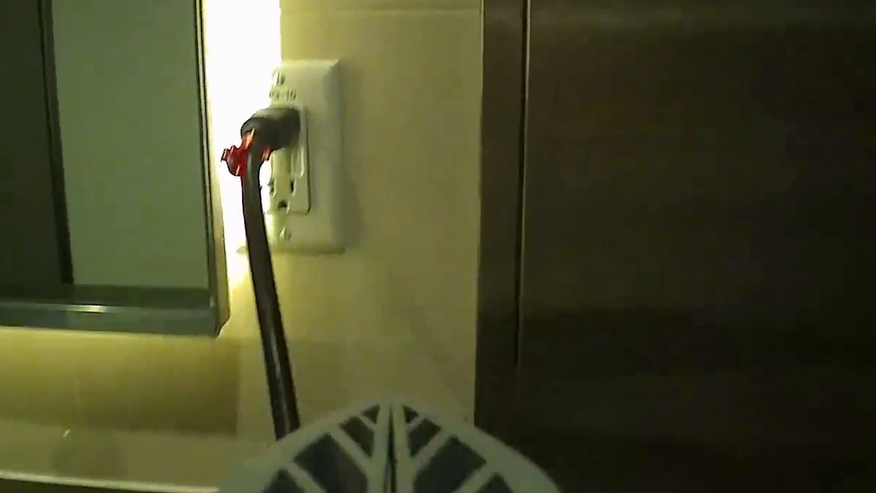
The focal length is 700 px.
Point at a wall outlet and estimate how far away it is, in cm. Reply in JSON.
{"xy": [307, 172], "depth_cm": 43.5}
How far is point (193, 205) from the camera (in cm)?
39.4
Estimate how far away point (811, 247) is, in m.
0.427
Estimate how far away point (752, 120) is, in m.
0.412
